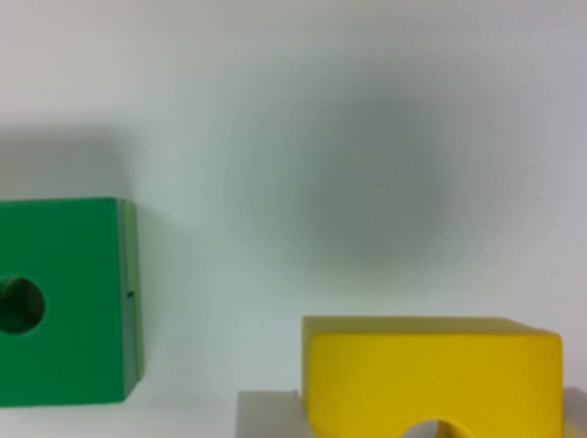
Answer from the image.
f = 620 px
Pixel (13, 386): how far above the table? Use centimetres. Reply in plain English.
Relative to the table, the height of pixel (13, 386) is 3cm.

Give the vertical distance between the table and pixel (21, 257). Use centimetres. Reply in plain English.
Measured up from the table, pixel (21, 257) is at 3cm.

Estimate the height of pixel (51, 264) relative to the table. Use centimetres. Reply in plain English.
Measured up from the table, pixel (51, 264) is at 3cm.

